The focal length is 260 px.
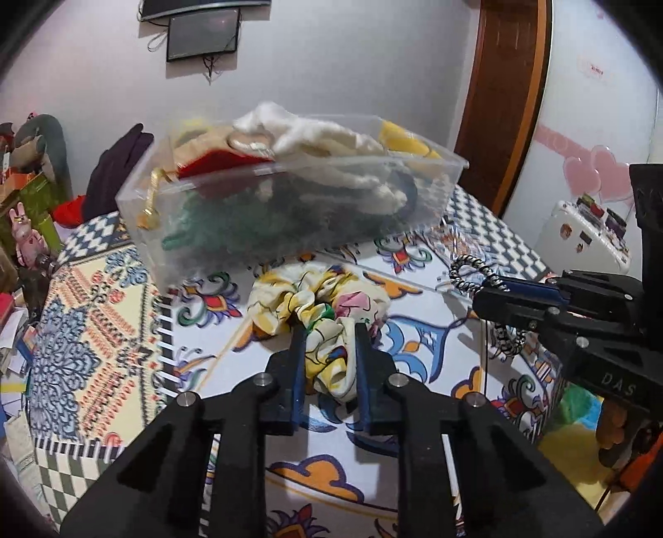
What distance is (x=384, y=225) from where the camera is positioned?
7.97 inches

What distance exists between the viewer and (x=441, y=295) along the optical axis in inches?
6.75

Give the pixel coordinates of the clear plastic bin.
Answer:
(286, 198)

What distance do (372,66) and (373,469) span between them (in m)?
1.939

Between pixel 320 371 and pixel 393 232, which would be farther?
pixel 393 232

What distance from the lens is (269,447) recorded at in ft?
0.305

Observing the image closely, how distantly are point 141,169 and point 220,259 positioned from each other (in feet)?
0.273

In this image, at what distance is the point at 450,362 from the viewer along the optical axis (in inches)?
5.22

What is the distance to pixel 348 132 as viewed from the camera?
0.141 meters

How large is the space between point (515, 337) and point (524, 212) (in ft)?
4.452

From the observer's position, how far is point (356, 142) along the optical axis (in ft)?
0.494

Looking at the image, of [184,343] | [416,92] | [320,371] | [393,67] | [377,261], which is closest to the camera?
[320,371]

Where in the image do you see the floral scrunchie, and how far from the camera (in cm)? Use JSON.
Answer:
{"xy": [319, 306], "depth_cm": 12.2}

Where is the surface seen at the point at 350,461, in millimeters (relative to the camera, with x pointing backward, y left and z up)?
(-92, -8, -89)

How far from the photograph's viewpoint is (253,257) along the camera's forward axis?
0.171 m

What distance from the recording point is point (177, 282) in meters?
0.153

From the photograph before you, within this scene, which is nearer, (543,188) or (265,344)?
(265,344)

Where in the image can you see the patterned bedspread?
(103, 331)

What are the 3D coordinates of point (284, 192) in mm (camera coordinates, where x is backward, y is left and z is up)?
(-143, 28, 44)

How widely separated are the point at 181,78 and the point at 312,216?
59.41 inches
